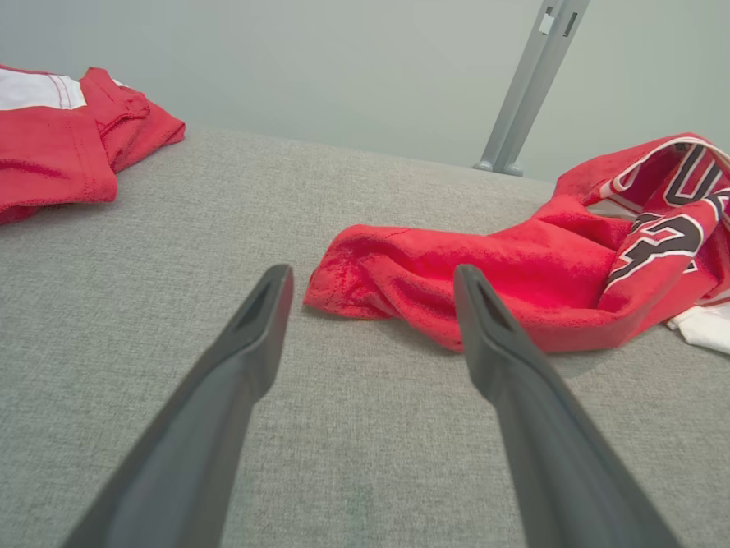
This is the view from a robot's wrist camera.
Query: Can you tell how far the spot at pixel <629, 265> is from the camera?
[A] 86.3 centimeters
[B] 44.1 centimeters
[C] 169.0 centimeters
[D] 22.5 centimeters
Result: D
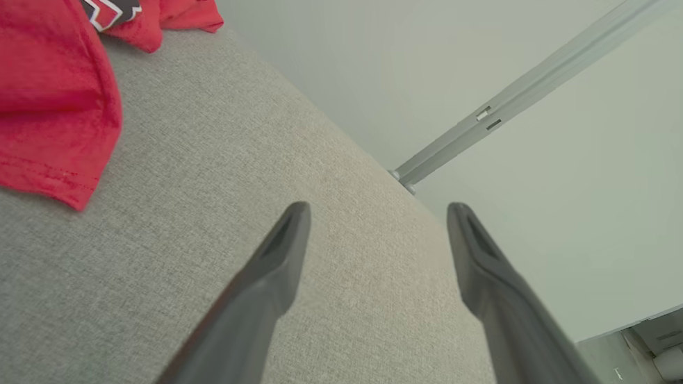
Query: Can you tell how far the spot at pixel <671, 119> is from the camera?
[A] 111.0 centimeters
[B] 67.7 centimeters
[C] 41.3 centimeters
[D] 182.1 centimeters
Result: B
